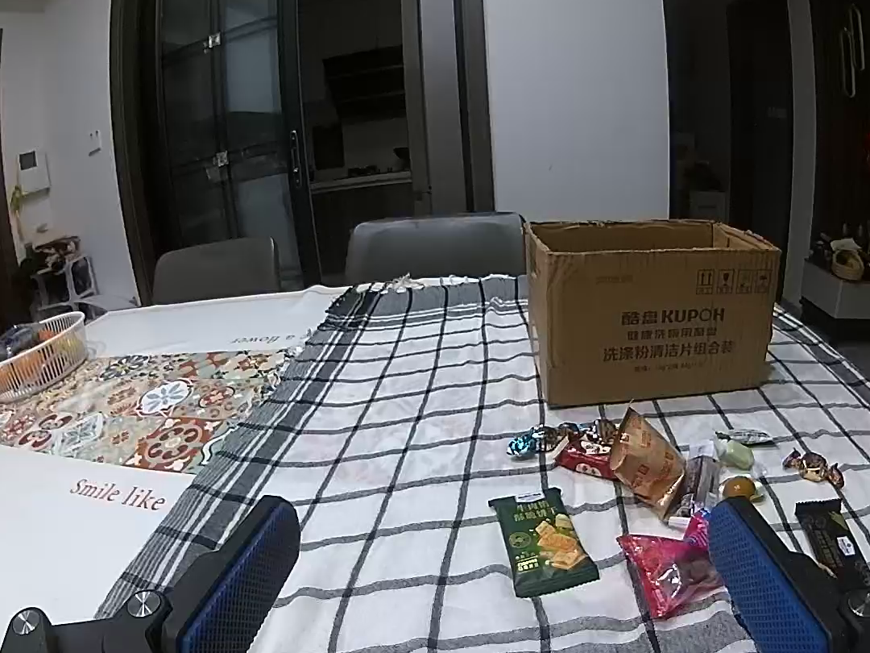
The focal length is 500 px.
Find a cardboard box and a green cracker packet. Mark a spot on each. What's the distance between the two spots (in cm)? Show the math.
Cardboard box: pixel (640, 310), depth ~ 42.8 cm
Green cracker packet: pixel (547, 558), depth ~ 29.0 cm
Difference in the image plane ~ 19.2 cm
Depth difference = 42.8 - 29.0 = 13.8 cm
Distance = sqrt(difference in the image plane**2 + depth difference**2) = sqrt(19.2**2 + 13.8**2) = 23.6 cm
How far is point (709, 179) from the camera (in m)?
3.48
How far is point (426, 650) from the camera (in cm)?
23.9
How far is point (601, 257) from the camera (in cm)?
40.5
